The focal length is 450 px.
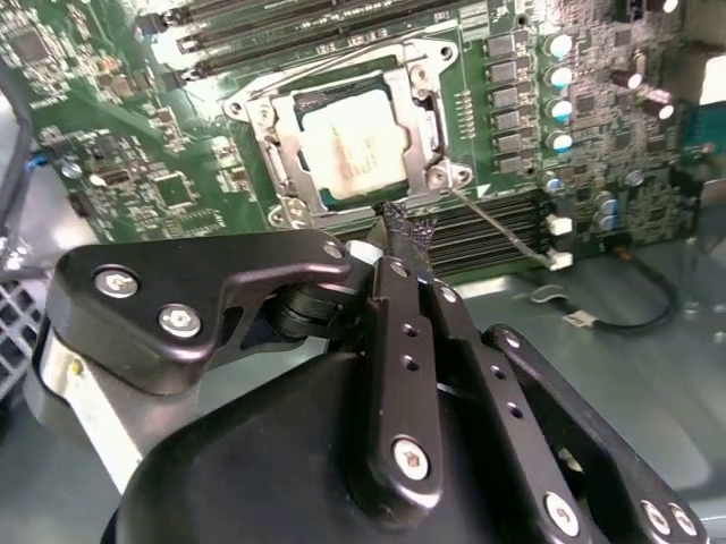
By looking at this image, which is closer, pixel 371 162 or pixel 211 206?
pixel 371 162

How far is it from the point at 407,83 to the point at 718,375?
6.51 inches

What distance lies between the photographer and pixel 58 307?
0.068m

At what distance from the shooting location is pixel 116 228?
23.2cm

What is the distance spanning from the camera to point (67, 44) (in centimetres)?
18.6

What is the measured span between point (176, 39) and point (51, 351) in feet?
0.494

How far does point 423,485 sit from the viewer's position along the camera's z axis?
0.195 ft

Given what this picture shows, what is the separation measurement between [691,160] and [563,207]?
0.223ft

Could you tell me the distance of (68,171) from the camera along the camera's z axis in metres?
0.212

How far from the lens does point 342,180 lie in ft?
0.688

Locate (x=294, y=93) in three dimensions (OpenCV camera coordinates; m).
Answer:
(-0.028, -0.075, 0.192)

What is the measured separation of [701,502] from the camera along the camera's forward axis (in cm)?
13.4

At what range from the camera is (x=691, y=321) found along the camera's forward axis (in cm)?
19.0

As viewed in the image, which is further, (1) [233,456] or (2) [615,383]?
(2) [615,383]

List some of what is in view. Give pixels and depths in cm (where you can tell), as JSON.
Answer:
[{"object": "cpu cover", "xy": [277, 143], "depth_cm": 20.4}, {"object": "thin wire lever", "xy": [499, 227]}]

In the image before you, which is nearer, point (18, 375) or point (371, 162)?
point (371, 162)

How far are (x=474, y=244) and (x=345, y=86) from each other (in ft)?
0.334

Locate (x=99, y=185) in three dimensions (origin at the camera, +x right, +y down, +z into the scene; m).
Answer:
(-0.128, -0.041, 0.219)
